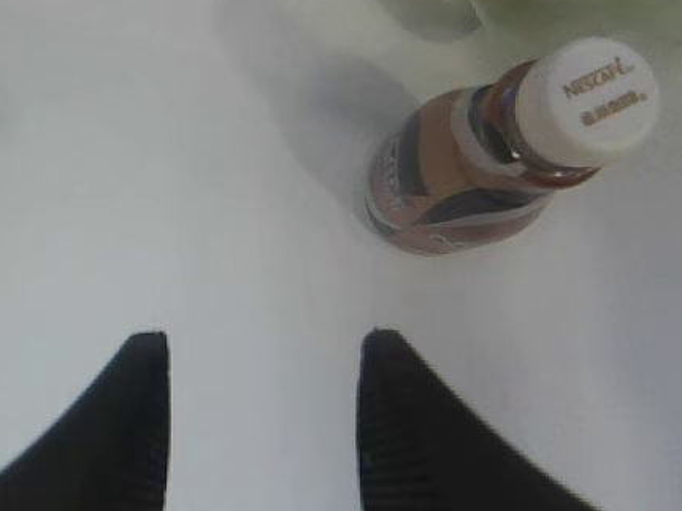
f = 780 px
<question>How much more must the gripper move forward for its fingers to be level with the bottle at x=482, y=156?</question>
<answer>roughly 120mm</answer>
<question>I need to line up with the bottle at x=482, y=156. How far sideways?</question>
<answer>right 66mm</answer>
